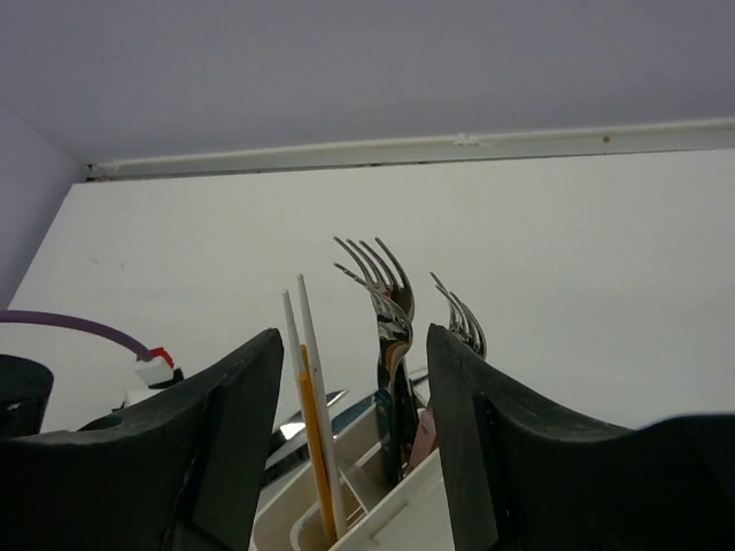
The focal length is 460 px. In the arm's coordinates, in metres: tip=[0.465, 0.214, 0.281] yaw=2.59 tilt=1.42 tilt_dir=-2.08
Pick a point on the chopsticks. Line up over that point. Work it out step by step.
Chopsticks: at (309, 390)
Where the gripper would land: (468, 457)
Error right in the picture: about -0.045 m
Error up in the picture: about 0.004 m
Picture right, in the arm's axes = (cos(yaw), sin(yaw)) = (cos(2.59), sin(2.59)) = (-0.852, 0.524)
Picture up, in the arm's axes = (-sin(yaw), cos(yaw)) = (-0.524, -0.852)
Move = error right * picture right + error up * picture up = -0.045 * (-0.852, 0.524) + 0.004 * (-0.524, -0.852) = (0.036, -0.027) m
Goal = tip + move = (0.465, 0.214) + (0.036, -0.027) = (0.501, 0.187) m
Distance to move = sqrt(0.036^2 + (-0.027)^2) = 0.045 m
Lined up before moving (within 0.02 m)? 0.045 >= 0.02, so no
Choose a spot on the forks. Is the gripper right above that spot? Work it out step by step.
Forks: at (386, 299)
Where the gripper would land: (468, 457)
Error right in the picture: about -0.005 m
Error up in the picture: about 0.043 m
Picture right, in the arm's axes = (cos(yaw), sin(yaw)) = (cos(2.59), sin(2.59)) = (-0.852, 0.524)
Picture up, in the arm's axes = (-sin(yaw), cos(yaw)) = (-0.524, -0.852)
Move = error right * picture right + error up * picture up = -0.005 * (-0.852, 0.524) + 0.043 * (-0.524, -0.852) = (-0.018, -0.039) m
Goal = tip + move = (0.465, 0.214) + (-0.018, -0.039) = (0.447, 0.175) m
Distance to move = sqrt((-0.018)^2 + (-0.039)^2) = 0.043 m
Lined up (within 0.02 m)? 0.043 >= 0.02, so no
